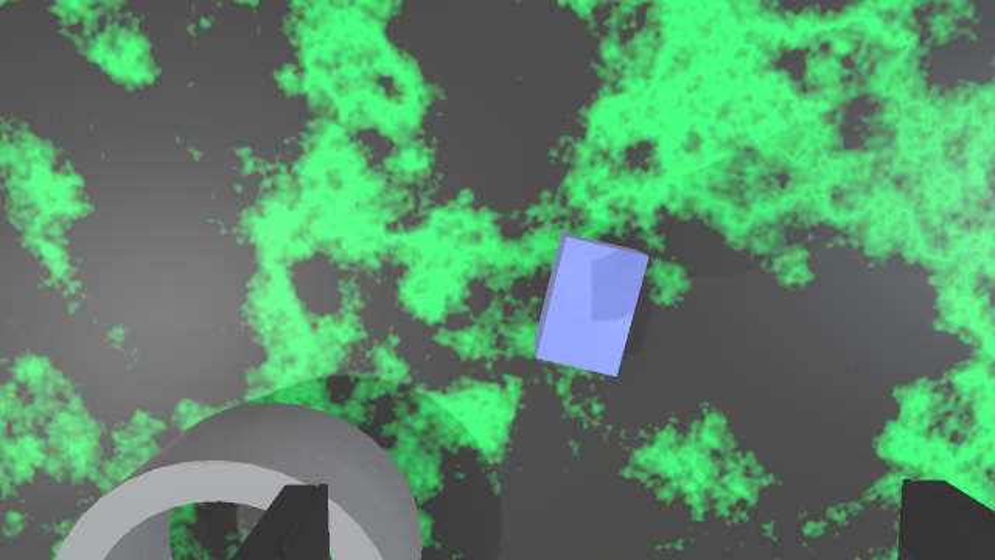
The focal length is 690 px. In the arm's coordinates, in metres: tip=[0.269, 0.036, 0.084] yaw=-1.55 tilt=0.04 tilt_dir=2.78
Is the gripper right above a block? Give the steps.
Block: at (590, 304)
Going straight down, the gripper lands at: (557, 350)
Error right in the image ≈ 0.008 m
Error up in the image ≈ 0.018 m
Image right, in the arm's axes = (cos(yaw), sin(yaw)) = (cos(-1.55), sin(-1.55)) = (0.021, -1.000)
Image up, in the arm's axes = (-sin(yaw), cos(yaw)) = (1.000, 0.021)
Move = error right × image right + error up × image up = 0.008 × (0.021, -1.000) + 0.018 × (1.000, 0.021) = (0.018, -0.008) m
Target = tip + move = (0.269, 0.036) + (0.018, -0.008) = (0.287, 0.028) m
Length of the move = √(0.018² + (-0.008)²) = 0.01970 m
Lined up (within 0.02 m)? 0.01970 < 0.02, so yes
